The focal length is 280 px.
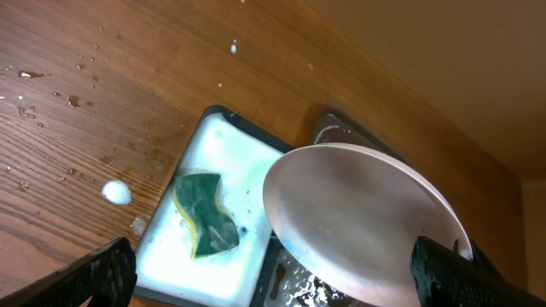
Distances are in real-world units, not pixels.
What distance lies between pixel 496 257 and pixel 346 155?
820mm

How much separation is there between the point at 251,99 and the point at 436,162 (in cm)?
52.4

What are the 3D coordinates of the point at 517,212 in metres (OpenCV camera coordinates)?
(0.765, 0.184, 0.859)

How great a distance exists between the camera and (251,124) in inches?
17.95

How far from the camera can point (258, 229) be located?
17.09 inches

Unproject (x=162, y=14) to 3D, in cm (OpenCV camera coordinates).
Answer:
(-18.0, -22.7, 44.7)

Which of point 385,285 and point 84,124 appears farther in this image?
point 84,124

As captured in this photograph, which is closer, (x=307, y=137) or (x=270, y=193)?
(x=270, y=193)

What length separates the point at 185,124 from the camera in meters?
0.423

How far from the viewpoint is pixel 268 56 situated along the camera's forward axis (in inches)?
20.87

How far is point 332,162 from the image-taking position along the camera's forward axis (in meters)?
0.222

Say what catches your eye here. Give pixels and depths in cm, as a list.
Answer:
- tub (162, 247): 36.6 cm
- plate (367, 223): 24.5 cm

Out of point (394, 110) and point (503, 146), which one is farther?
point (503, 146)

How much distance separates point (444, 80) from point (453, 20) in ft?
0.553

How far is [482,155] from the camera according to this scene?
2.739ft

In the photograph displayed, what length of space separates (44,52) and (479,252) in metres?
0.508

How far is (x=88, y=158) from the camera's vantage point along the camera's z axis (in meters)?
0.353

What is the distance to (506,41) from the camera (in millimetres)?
546
